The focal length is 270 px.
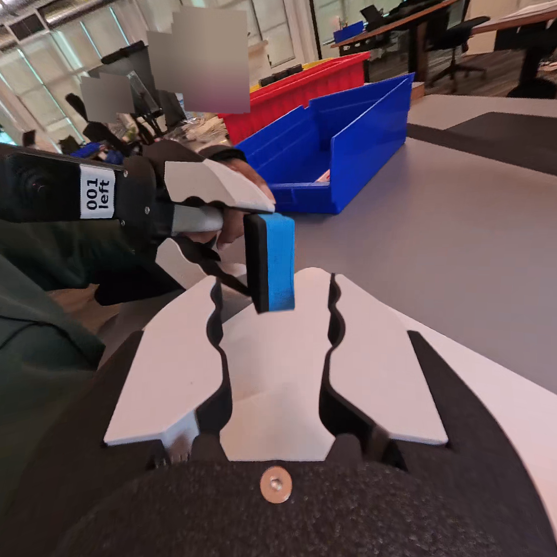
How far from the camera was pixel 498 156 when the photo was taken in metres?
0.39

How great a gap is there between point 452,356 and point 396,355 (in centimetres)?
14.2

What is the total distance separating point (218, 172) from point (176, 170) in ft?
0.14

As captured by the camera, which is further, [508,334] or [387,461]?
[508,334]

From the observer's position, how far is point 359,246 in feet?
1.06

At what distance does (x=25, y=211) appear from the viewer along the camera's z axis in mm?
169

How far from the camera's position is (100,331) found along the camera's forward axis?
0.36 m

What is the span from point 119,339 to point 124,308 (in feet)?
0.22

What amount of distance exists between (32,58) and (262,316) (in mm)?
7564

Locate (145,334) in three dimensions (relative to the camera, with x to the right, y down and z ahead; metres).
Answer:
(-0.044, 0.019, 0.088)

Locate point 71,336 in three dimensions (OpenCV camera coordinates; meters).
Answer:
(-0.216, 0.062, 0.277)

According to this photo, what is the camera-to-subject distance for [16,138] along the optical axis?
201.39 inches

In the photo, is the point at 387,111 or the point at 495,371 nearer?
the point at 495,371

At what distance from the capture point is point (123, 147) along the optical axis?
216.9 cm

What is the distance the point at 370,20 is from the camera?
3.02m

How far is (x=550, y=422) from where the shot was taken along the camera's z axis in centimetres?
14.4

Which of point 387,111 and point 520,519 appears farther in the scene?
point 387,111

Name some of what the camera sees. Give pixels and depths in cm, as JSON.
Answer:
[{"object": "white whiteboard", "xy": [268, 373], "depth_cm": 22.1}, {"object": "blue plastic bin", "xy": [355, 147], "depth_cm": 37.3}]
